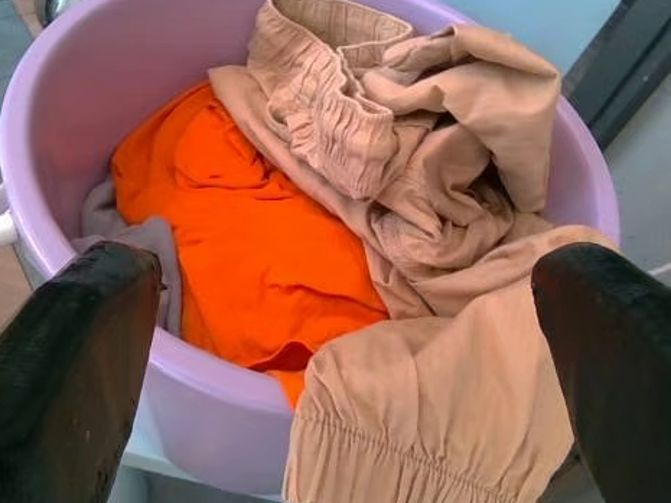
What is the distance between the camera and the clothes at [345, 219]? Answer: 13.5 inches
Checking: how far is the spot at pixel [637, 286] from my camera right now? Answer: 3.3 inches
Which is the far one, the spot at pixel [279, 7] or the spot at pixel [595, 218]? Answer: the spot at pixel [279, 7]
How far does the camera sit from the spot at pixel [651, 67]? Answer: 30.4 inches
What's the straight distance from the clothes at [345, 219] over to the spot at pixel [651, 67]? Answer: 25.0 inches
